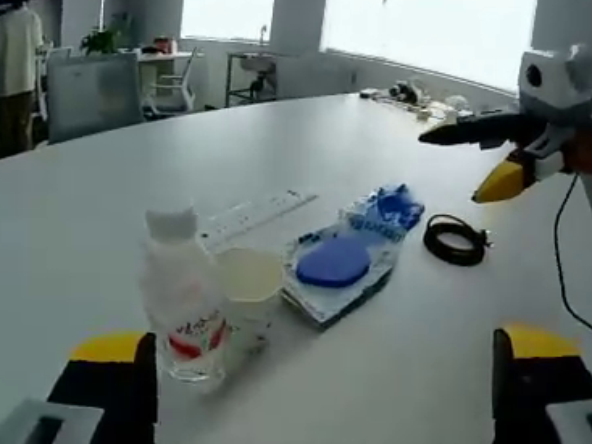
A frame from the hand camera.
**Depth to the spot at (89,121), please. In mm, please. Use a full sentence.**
The distance between the lens and the spot at (89,121) is 1223 mm.

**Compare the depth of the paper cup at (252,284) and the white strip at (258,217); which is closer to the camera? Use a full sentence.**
The nearer to the camera, of the paper cup at (252,284) and the white strip at (258,217), is the paper cup.

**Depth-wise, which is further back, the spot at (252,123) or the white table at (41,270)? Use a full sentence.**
Of the spot at (252,123) and the white table at (41,270), the one with the larger depth is the spot at (252,123).

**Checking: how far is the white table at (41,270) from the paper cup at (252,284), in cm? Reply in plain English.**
Straight-line distance, the white table at (41,270) to the paper cup at (252,284): 29.9 cm.

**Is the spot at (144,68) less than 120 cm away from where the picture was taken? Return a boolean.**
false

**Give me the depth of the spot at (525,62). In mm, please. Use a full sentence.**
The spot at (525,62) sits 252 mm from the camera.

